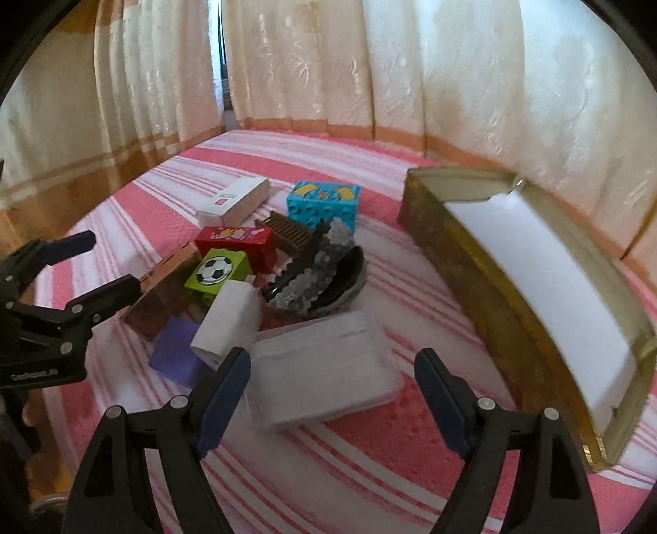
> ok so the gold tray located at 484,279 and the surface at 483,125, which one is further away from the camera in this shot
The surface at 483,125.
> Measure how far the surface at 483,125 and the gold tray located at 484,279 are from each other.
28.6 centimeters.
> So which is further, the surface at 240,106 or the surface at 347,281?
The surface at 240,106.
